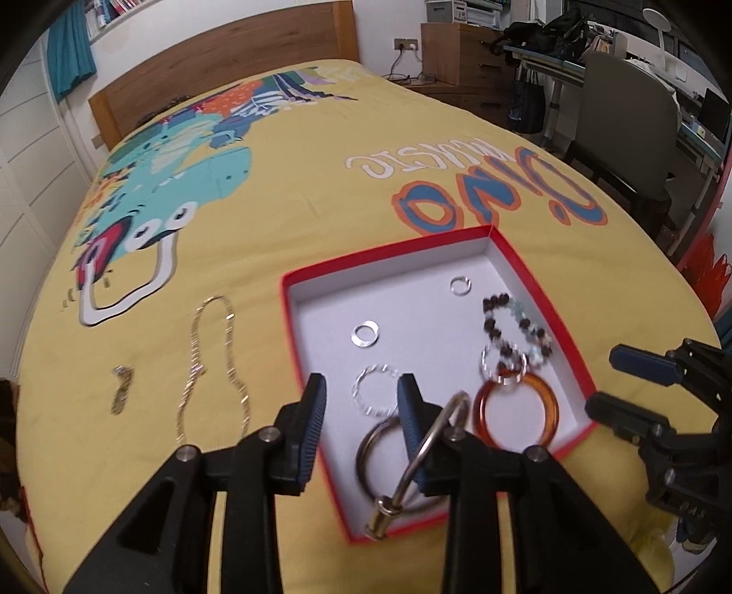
Taking depth into account, what's the distance between point column 155, row 228 and point column 381, row 252 (m)? Just the number.
0.396
please estimate depth for point column 503, row 386
I need it in m. Just the number.
0.198
I want to know how far point column 197, row 402 is from point column 303, row 315. I need it in m. Just the number.
0.126
depth of point column 272, row 322
I need it in m. Just the number.
0.244
